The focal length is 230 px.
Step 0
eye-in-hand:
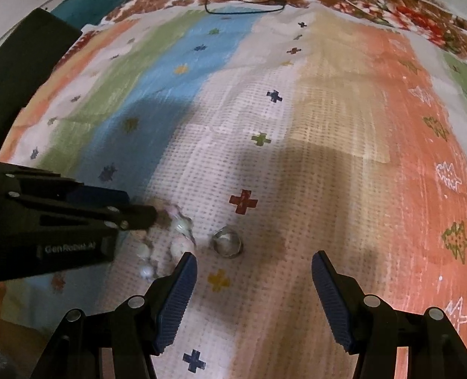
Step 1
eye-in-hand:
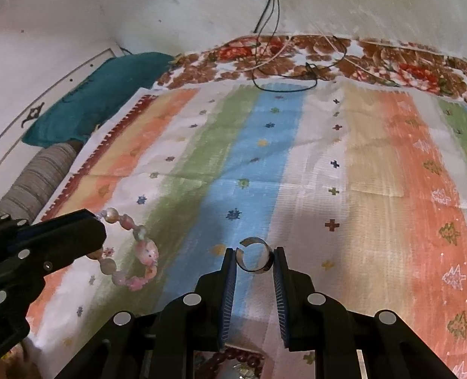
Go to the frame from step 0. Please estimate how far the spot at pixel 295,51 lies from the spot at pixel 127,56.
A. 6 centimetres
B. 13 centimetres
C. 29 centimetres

C

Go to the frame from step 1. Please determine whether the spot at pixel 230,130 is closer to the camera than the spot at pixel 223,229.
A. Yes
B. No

B

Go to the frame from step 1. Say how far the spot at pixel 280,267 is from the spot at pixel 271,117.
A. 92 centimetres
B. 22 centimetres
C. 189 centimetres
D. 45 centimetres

D

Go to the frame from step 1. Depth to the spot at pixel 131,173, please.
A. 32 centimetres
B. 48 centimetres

B

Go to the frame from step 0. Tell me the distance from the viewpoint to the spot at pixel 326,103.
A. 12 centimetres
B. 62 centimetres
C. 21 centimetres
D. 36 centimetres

C

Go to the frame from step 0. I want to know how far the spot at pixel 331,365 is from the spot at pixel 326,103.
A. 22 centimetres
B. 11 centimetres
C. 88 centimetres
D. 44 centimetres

A

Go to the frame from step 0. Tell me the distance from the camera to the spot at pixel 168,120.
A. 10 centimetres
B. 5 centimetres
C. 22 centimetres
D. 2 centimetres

C

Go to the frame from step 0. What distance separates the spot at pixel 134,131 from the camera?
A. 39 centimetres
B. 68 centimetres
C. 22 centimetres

C

